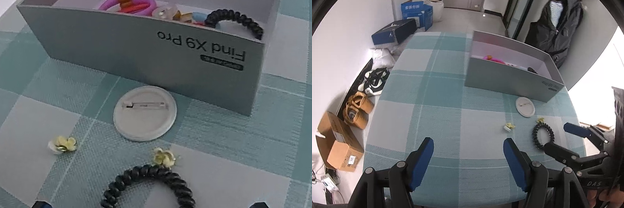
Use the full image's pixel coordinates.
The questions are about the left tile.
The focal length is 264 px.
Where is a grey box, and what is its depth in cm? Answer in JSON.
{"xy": [145, 49], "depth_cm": 15.0}
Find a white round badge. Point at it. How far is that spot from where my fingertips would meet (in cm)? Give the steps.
Where the fingertips would meet: pixel (154, 203), depth ≈ 12.9 cm
White round badge: pixel (144, 112), depth ≈ 17.2 cm
Ahead = object depth − fingertip depth = 17.2 − 12.9 = 4.3 cm
Right of the fingertips ≈ -0.6 cm
Down from the fingertips ≈ -4.9 cm
Straight-line distance = √(ahead² + right² + down²) = √(4.3² + (-0.6)² + (-4.9)²) = 6.5 cm
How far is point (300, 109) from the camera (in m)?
0.15
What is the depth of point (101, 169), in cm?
16.1
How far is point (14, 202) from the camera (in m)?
0.16
